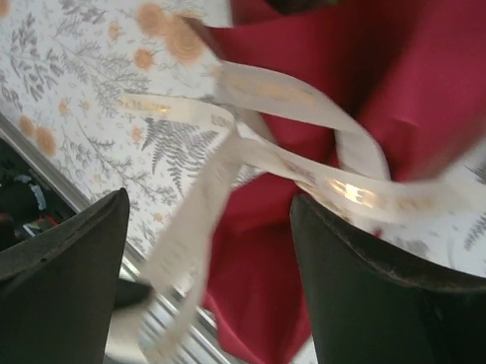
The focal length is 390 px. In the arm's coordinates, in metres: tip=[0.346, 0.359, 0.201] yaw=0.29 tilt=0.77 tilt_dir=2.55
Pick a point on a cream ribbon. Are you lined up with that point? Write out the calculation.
Cream ribbon: at (357, 190)
Spot straight below the gripper: (310, 133)
Gap right in the image: about 0.035 m
Gap up in the image: about -0.027 m
Image right, in the arm's axes = (cos(yaw), sin(yaw)) = (cos(0.29), sin(0.29)) = (0.958, 0.286)
Image up, in the arm's axes = (-sin(yaw), cos(yaw)) = (-0.286, 0.958)
Move = gap right * image right + gap up * image up = 0.035 * (0.958, 0.286) + (-0.027) * (-0.286, 0.958) = (0.041, -0.016) m
Target = tip + move = (0.346, 0.359) + (0.041, -0.016) = (0.387, 0.343) m
Distance to move = sqrt(0.041^2 + (-0.016)^2) = 0.044 m
Lined up (within 0.02 m)? 0.044 >= 0.02, so no
